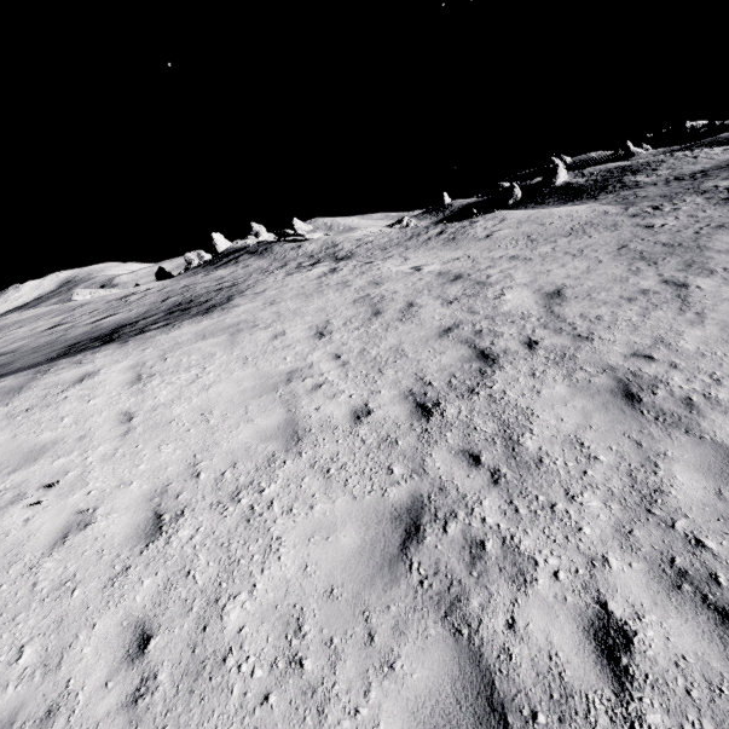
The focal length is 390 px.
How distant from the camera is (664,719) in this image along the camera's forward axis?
9.00 feet

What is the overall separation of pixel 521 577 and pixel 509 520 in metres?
0.66

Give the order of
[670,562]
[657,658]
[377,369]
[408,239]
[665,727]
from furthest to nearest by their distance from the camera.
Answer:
[408,239], [377,369], [670,562], [657,658], [665,727]

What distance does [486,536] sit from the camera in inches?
165

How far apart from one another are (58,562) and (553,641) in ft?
17.1

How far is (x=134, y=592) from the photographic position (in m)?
4.01

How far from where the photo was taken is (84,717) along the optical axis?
3.14m

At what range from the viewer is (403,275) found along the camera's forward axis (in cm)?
1603

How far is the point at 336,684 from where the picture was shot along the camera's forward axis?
3.19 m

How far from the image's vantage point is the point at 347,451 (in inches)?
222

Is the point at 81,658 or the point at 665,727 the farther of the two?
the point at 81,658

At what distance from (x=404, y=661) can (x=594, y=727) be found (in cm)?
139

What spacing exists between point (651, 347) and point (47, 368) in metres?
12.5

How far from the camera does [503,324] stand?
9.31m

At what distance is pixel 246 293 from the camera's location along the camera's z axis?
51.6ft

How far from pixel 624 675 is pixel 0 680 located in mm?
5239

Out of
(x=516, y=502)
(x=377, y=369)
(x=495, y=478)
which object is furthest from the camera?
(x=377, y=369)

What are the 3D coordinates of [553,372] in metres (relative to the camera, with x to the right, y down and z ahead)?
(3.38, 0.15, 6.95)

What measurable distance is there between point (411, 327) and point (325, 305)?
3.65 metres

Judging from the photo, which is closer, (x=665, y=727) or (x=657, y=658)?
(x=665, y=727)

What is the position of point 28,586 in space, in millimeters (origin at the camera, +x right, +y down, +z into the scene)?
(-3638, 2404, 4184)

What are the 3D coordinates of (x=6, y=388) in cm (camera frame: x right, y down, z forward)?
(-711, 47, 766)

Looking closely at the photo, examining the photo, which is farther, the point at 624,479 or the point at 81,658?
the point at 624,479
